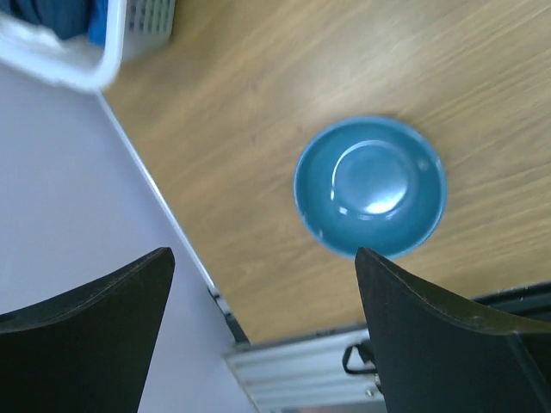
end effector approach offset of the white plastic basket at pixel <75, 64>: 0.18m
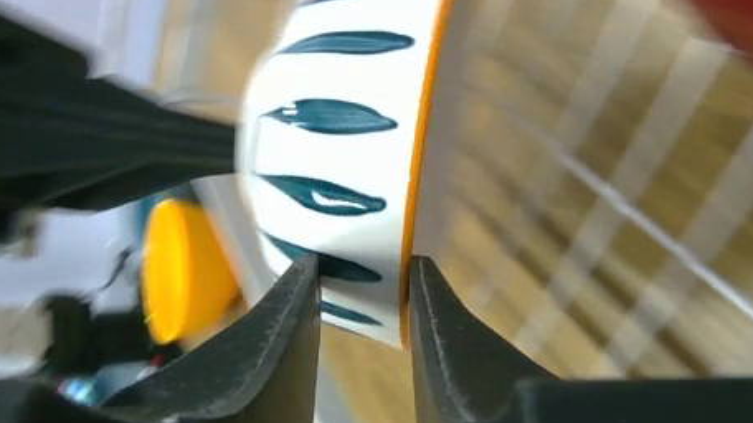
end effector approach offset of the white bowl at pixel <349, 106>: 0.02m
